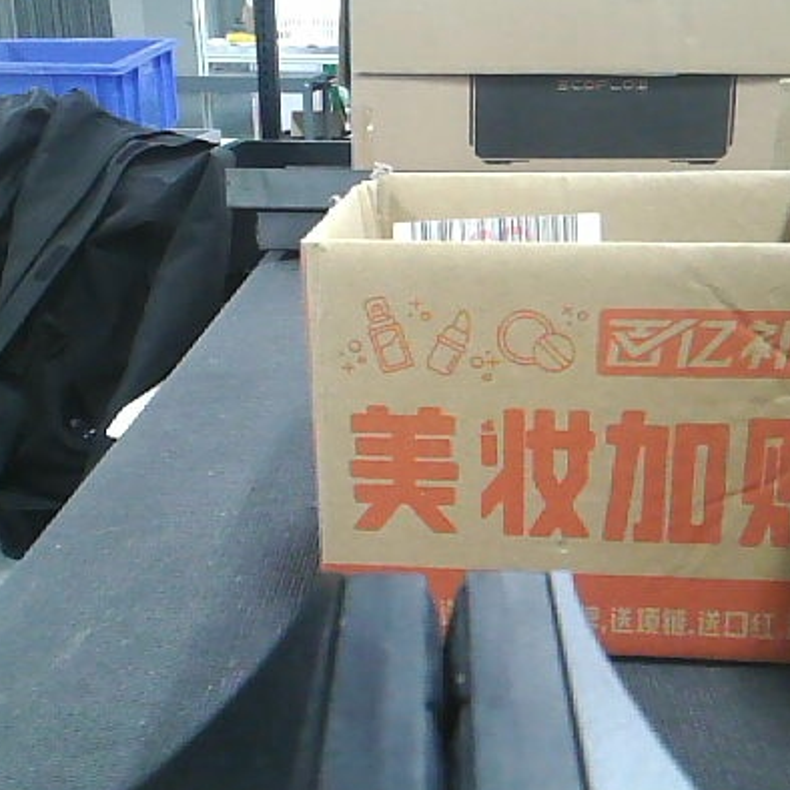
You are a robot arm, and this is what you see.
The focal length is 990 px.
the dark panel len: 22.9 centimeters
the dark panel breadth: 6.9 centimeters
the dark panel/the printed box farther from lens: the dark panel
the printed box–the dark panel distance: 59.6 centimeters
